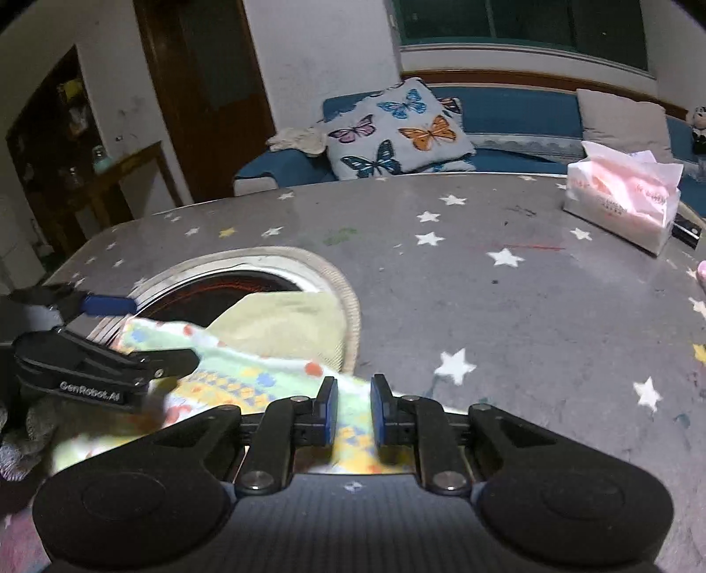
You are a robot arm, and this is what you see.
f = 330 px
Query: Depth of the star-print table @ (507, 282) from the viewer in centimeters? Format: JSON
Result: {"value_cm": 22.3}
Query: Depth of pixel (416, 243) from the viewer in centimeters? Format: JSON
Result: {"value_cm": 28.5}
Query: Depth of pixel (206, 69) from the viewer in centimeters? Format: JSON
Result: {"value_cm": 165.4}
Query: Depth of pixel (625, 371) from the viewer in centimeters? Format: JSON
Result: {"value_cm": 14.1}
